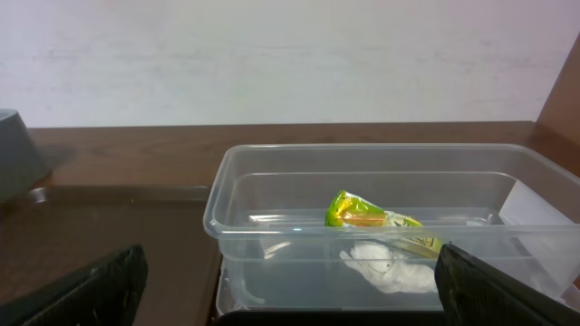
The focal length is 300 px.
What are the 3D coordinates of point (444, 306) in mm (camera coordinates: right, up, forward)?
(49, -45, 91)

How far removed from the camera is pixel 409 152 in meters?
0.31

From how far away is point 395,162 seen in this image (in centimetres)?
31.8

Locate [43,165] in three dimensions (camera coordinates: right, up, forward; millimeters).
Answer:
(-371, -5, 443)

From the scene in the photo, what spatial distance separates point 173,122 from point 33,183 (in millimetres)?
263

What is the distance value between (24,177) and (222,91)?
1.126 feet

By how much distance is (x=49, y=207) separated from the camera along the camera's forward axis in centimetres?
37.7

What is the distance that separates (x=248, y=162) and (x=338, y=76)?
0.36 metres

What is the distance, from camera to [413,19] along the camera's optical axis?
53.3 cm

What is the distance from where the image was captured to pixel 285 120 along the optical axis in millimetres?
625

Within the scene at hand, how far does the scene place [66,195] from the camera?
1.299 ft

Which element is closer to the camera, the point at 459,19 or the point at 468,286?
the point at 468,286

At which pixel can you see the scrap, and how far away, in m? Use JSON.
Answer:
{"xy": [390, 268], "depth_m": 0.255}

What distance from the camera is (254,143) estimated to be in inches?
21.17

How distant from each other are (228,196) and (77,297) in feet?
0.65

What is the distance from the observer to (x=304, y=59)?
564 millimetres

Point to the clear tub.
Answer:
(362, 158)

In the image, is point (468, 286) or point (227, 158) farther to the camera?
point (227, 158)

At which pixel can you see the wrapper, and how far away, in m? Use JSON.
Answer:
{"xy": [367, 210], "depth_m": 0.277}

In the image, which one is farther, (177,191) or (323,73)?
(323,73)
